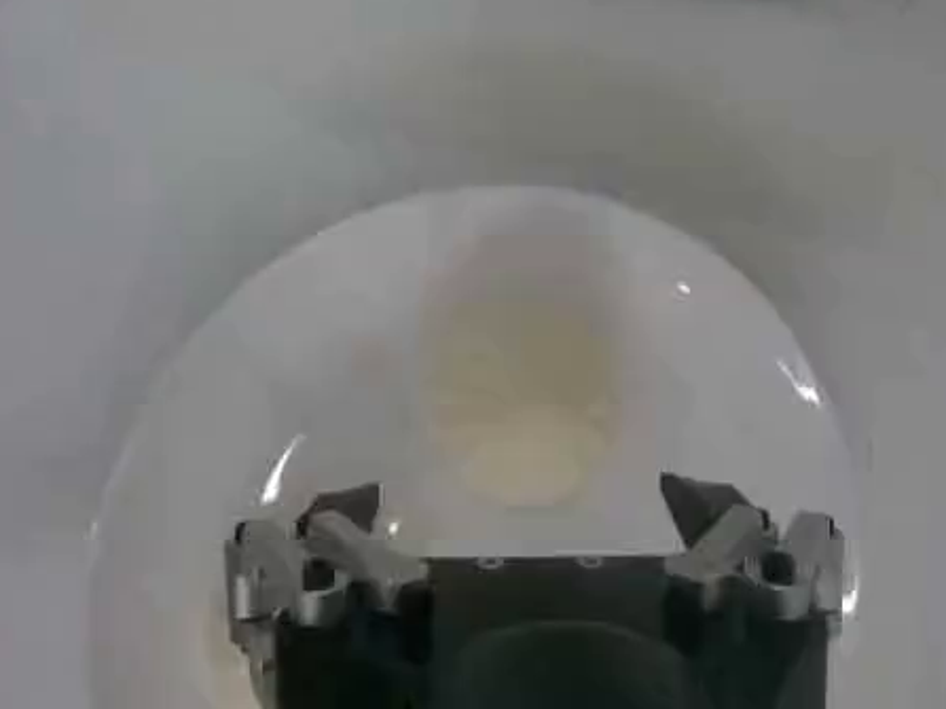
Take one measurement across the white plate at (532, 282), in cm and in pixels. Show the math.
Physical span: about 27.6 cm
Edge pixels: (99, 517), (781, 323)
Span in the image = sqrt((781 - 99)^2 + (517 - 323)^2) = 709 px
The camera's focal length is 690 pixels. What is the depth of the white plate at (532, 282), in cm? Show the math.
Distance from the camera = focal length * physical span / span in the image = 690 * 27.6 / 709 = 26.9 cm
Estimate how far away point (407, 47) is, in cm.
28.2
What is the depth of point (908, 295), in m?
0.341
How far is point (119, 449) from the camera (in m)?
0.253
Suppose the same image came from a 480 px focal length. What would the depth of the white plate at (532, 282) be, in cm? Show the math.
Distance from the camera = focal length * physical span / span in the image = 480 * 27.6 / 709 = 18.7 cm
